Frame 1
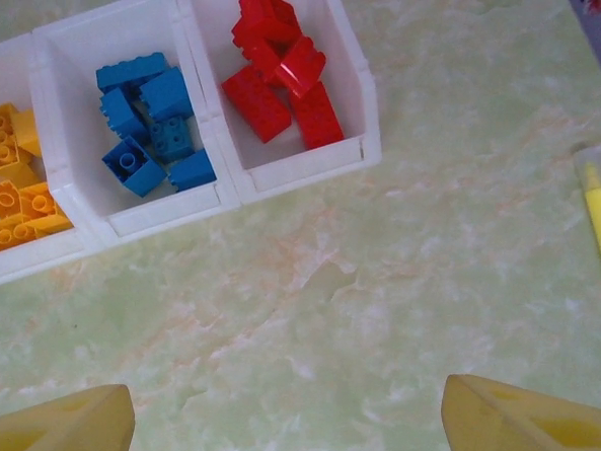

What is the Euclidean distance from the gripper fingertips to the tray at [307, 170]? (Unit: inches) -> About 9.7 in.
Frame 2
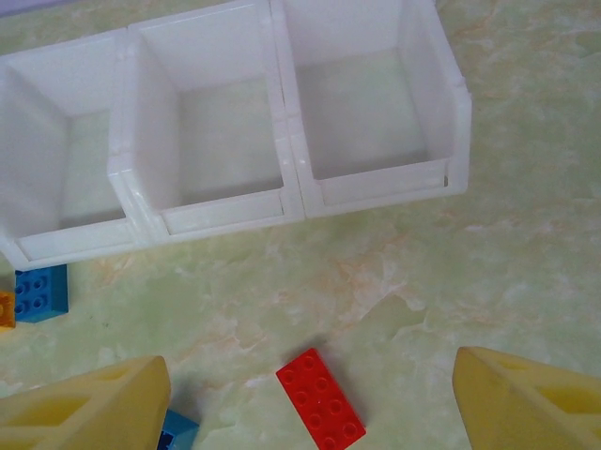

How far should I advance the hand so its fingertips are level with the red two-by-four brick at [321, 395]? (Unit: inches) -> About 4.1 in.
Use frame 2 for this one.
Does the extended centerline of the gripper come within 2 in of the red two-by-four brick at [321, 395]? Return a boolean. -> False
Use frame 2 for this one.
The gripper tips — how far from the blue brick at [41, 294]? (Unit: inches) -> About 11.8 in.
